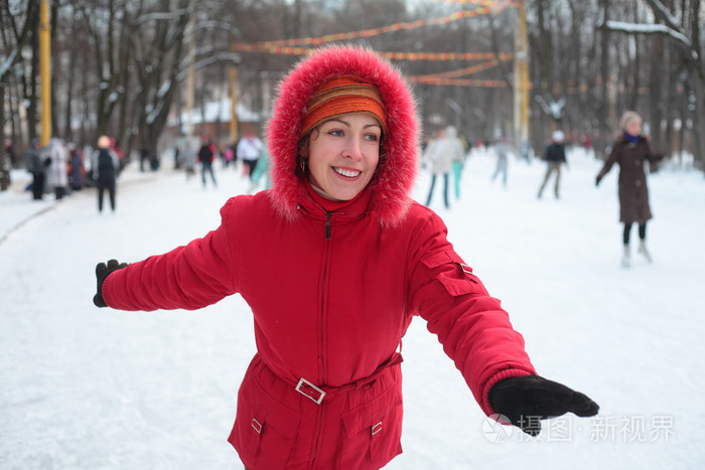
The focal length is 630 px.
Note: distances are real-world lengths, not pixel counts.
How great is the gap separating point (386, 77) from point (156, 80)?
102 ft

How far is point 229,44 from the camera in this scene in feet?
103

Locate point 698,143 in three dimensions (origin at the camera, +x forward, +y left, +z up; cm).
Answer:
(2123, -1162, 308)

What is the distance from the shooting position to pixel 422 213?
5.90ft

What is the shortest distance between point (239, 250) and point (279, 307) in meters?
0.21

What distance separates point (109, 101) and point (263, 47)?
728 centimetres

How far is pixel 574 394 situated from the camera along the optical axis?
1.21 m

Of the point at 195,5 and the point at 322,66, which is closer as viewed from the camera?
the point at 322,66

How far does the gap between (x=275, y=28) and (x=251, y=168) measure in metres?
14.1

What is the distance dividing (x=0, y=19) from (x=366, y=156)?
19745mm

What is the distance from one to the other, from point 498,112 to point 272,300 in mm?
68966

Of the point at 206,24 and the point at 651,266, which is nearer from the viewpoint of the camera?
the point at 651,266

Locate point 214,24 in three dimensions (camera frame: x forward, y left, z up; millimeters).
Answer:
(28250, 6190, 9408)

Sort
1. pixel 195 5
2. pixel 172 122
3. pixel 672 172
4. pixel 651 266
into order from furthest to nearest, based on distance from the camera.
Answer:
pixel 172 122 > pixel 195 5 > pixel 672 172 > pixel 651 266

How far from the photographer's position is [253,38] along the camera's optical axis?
29.0m

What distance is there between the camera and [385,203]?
5.79ft

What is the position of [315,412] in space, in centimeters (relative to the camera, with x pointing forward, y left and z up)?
(173, 10, -49)

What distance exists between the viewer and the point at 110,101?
23.9 metres

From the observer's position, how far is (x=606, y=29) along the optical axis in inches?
595

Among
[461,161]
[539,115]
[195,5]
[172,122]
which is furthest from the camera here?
[172,122]

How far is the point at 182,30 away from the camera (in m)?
28.9

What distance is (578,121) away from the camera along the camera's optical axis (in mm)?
55719
